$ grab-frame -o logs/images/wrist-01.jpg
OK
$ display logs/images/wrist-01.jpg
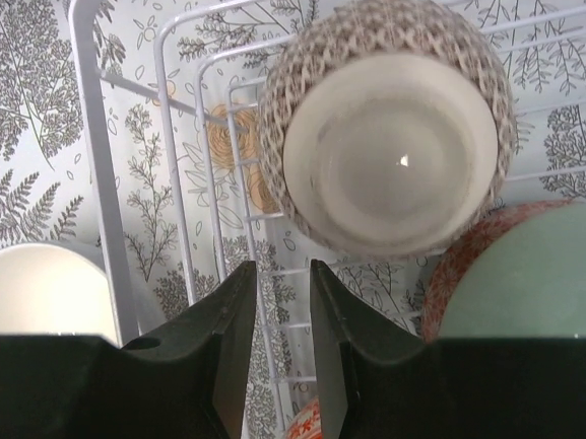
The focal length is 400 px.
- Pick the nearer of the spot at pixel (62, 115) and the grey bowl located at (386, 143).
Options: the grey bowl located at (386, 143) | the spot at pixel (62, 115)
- the grey bowl located at (386, 143)
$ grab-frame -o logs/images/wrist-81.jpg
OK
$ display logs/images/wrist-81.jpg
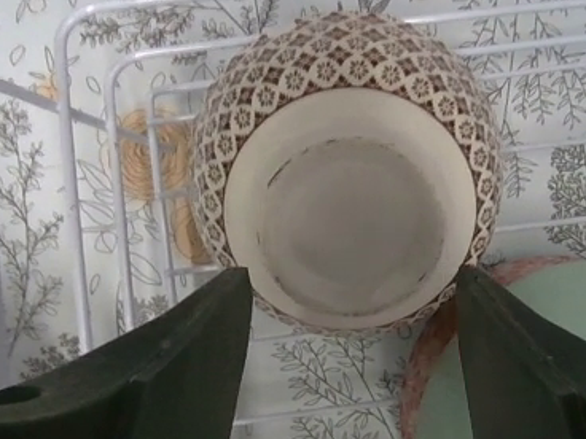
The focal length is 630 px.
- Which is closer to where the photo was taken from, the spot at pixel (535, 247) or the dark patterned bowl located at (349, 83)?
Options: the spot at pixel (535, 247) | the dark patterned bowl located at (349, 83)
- the dark patterned bowl located at (349, 83)
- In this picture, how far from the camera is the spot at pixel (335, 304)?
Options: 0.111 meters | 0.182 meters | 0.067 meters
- 0.182 meters
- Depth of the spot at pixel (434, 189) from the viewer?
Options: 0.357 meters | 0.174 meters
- 0.174 meters
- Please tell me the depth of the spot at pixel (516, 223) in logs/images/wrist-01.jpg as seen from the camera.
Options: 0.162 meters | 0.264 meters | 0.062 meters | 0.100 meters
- 0.162 meters
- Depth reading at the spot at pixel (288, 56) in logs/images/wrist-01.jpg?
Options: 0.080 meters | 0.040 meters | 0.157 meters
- 0.157 meters
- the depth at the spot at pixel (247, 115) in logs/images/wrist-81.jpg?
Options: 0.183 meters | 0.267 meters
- 0.183 meters
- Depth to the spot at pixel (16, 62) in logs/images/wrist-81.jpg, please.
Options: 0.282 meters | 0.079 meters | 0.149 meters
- 0.282 meters
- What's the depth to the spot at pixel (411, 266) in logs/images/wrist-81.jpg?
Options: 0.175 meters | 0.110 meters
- 0.175 meters
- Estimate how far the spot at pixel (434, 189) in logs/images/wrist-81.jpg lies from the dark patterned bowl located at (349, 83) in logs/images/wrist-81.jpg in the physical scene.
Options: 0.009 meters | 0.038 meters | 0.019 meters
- 0.038 meters
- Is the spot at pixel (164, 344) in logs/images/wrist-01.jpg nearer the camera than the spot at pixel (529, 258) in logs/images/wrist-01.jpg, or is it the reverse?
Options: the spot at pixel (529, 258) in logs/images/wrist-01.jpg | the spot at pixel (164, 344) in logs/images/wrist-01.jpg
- the spot at pixel (164, 344) in logs/images/wrist-01.jpg
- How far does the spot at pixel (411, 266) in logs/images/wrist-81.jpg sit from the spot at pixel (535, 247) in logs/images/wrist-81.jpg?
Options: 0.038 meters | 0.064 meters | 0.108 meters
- 0.108 meters
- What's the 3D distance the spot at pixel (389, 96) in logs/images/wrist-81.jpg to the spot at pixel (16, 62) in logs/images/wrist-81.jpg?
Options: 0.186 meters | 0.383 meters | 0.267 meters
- 0.186 meters
